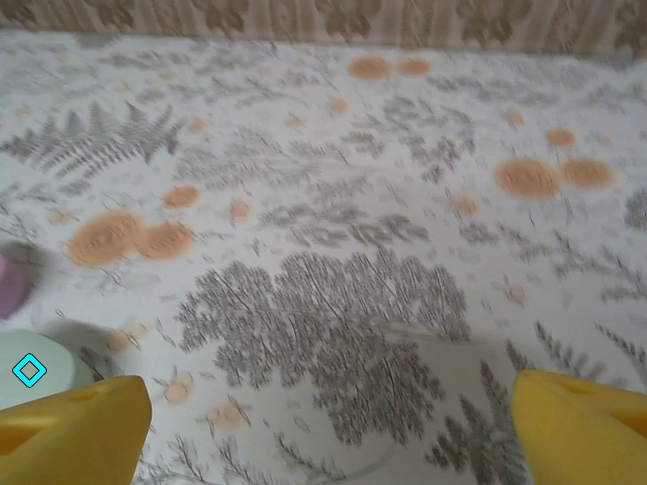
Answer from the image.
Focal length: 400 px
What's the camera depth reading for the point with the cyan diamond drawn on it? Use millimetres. 176
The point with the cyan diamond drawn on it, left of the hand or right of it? left
